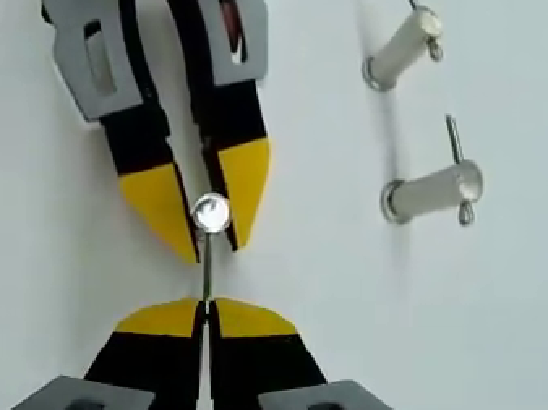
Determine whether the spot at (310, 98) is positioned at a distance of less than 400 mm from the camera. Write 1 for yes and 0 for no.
1
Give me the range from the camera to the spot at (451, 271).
approx. 20.4 cm
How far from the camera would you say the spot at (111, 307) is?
approx. 15.7 cm
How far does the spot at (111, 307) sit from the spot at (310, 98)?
approx. 16.1 cm
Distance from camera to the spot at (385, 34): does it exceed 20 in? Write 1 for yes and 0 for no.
0
